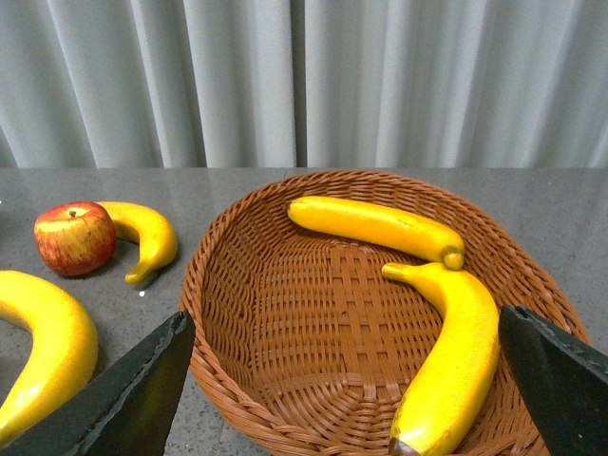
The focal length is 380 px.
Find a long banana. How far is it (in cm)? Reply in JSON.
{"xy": [406, 232], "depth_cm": 36.1}
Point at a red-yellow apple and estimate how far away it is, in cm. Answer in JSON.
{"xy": [74, 233], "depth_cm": 35.4}
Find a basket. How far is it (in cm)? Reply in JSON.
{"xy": [311, 346], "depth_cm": 28.9}
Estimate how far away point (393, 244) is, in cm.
37.3
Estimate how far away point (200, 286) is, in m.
0.262
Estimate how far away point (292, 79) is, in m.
0.571
